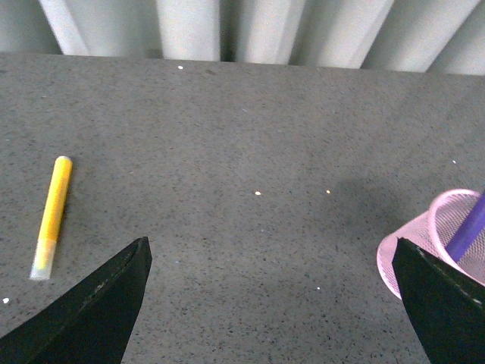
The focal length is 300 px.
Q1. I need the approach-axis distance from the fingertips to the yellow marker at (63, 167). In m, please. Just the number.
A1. 0.215

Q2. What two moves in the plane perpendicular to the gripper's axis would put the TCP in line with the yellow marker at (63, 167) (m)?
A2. 0.203 to the left and 0.075 down

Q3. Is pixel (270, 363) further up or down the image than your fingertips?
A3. down

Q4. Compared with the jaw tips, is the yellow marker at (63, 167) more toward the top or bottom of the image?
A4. top

